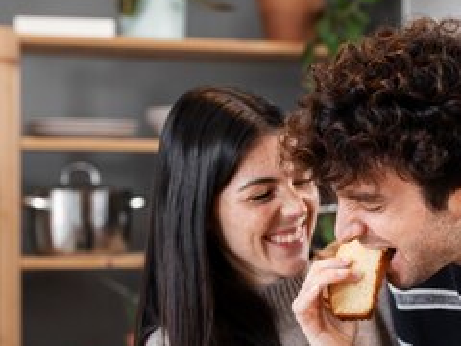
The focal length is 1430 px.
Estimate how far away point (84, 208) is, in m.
3.73
